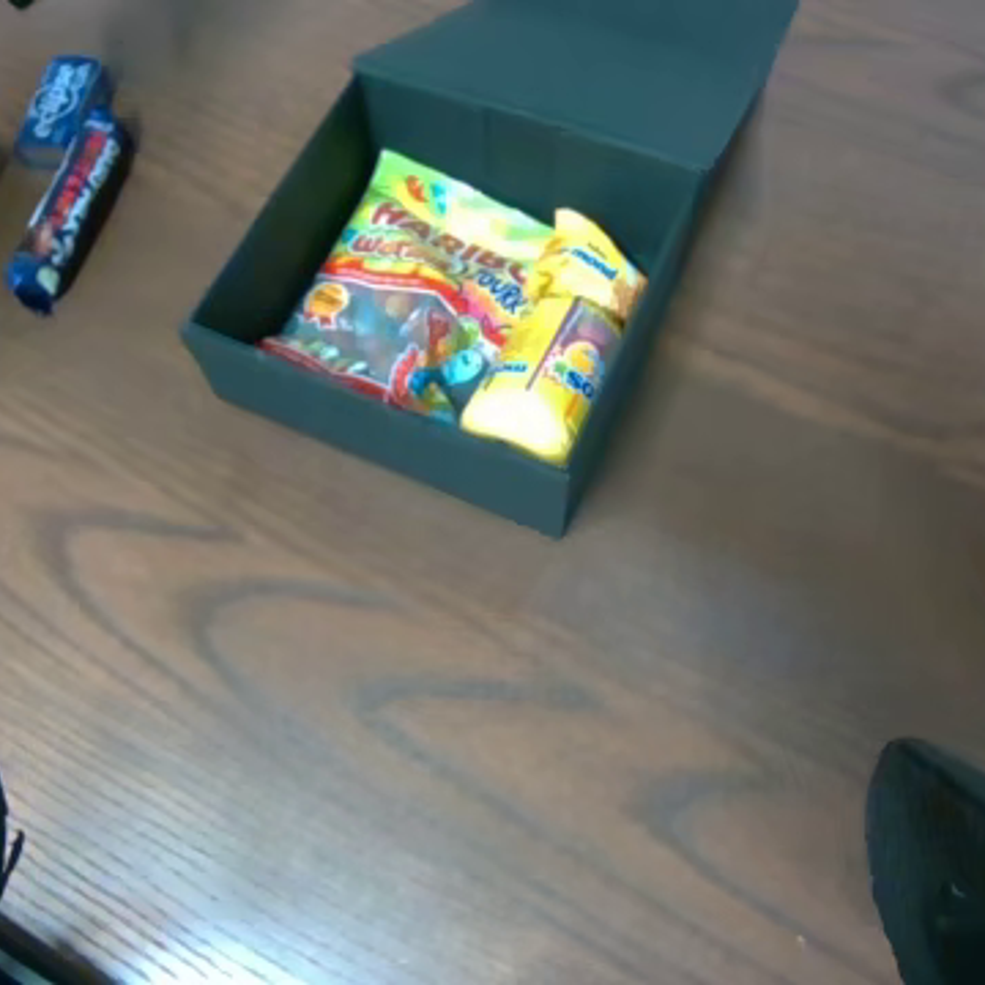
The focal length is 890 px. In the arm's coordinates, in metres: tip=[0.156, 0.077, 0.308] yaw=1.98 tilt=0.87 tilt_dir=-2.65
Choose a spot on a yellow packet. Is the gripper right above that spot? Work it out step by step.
Yellow packet: pixel (529, 409)
Spot straight below the gripper: (493, 881)
Error right in the image ≈ 0.024 m
Error up in the image ≈ 0.198 m
Image right, in the arm's axes = (cos(yaw), sin(yaw)) = (cos(1.98), sin(1.98)) = (-0.398, 0.917)
Image up, in the arm's axes = (-sin(yaw), cos(yaw)) = (-0.917, -0.398)
Move = error right × image right + error up × image up = 0.024 × (-0.398, 0.917) + 0.198 × (-0.917, -0.398) = (-0.191, -0.057) m
Target = tip + move = (0.156, 0.077) + (-0.191, -0.057) = (-0.035, 0.020) m
Length of the move = √((-0.191)² + (-0.057)²) = 0.199 m
Lined up (within 0.02 m)? 0.199 ≥ 0.02, so no
